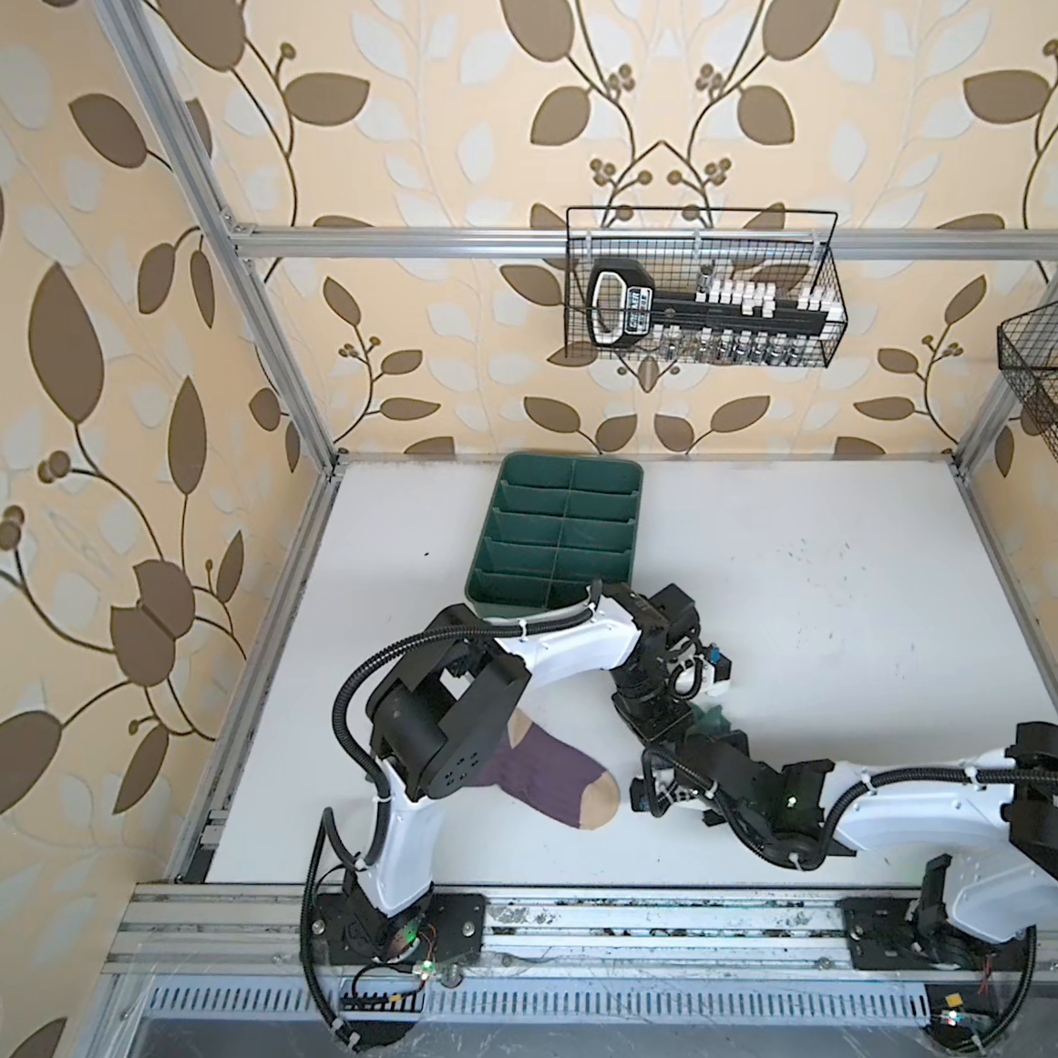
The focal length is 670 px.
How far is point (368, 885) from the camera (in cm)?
62.8
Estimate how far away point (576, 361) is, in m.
1.11
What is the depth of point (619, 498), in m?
1.09
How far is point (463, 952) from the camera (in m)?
0.73
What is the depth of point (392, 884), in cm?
61.0
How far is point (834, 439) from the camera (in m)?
1.24
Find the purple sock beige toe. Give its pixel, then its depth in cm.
(551, 774), 86.0 cm
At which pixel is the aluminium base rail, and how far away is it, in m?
(149, 931), 0.763 m
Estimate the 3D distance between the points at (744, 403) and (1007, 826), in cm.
82.0
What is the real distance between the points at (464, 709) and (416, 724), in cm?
4.3
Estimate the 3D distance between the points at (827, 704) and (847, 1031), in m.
0.36
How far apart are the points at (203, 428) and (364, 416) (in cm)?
31.3
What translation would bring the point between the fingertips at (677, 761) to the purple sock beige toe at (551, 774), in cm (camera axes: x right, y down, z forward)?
-16.1, 1.8, 0.3
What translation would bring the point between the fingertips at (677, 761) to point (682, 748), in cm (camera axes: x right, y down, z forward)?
0.4, -2.2, -1.6
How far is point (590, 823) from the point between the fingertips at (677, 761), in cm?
13.2
